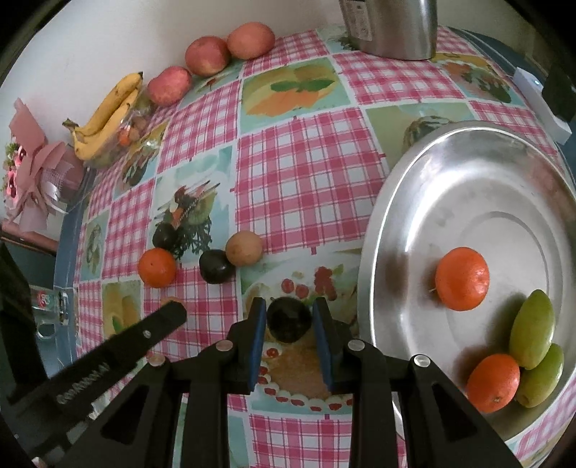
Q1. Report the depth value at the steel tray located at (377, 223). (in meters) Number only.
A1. 0.107

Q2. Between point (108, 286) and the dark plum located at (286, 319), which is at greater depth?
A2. point (108, 286)

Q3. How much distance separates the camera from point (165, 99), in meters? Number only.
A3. 0.261

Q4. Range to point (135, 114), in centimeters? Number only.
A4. 25.7

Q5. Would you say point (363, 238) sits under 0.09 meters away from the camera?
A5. no

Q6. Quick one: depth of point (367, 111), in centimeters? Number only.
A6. 15.9

